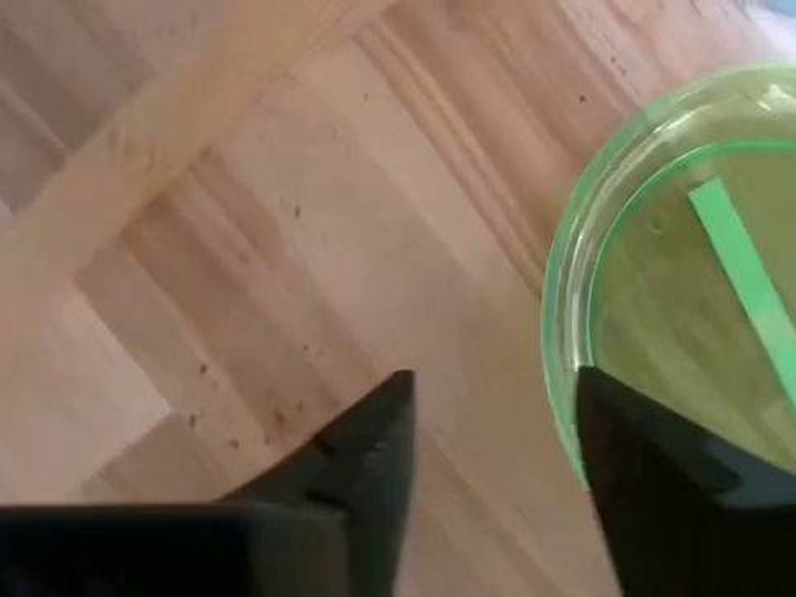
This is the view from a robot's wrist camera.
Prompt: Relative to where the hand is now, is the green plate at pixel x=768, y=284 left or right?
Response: right

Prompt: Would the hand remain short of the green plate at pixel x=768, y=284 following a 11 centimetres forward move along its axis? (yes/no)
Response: no

